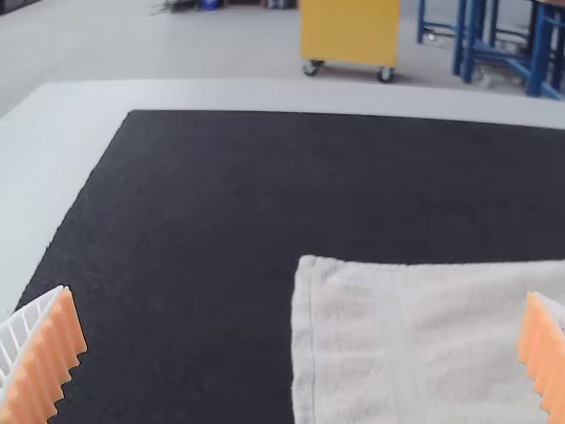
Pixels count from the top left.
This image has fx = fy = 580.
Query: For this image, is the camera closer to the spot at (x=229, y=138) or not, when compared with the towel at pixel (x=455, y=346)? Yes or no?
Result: No
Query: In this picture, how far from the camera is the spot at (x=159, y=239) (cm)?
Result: 52.9 centimetres
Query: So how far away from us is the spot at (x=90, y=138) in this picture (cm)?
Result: 76.3 centimetres
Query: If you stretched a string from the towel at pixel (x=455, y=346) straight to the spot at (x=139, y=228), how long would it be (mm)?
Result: 314 millimetres
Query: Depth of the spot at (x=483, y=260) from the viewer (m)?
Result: 0.515 metres
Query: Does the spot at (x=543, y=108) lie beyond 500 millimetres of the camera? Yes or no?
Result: Yes
